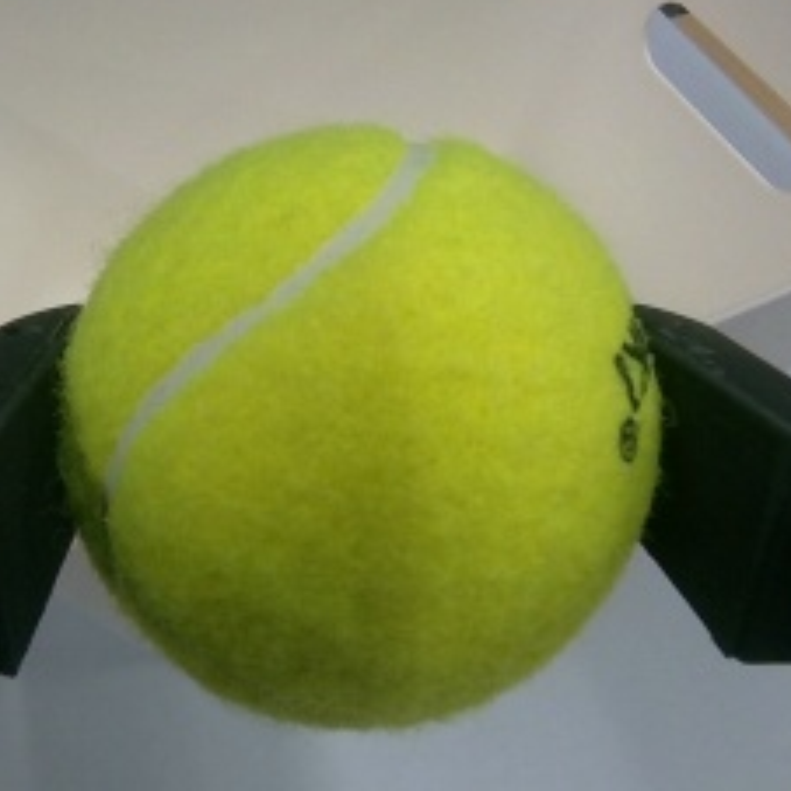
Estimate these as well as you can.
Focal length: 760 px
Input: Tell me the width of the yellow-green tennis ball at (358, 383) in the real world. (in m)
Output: 0.063 m.
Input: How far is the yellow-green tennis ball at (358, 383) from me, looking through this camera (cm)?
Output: 6.9 cm.
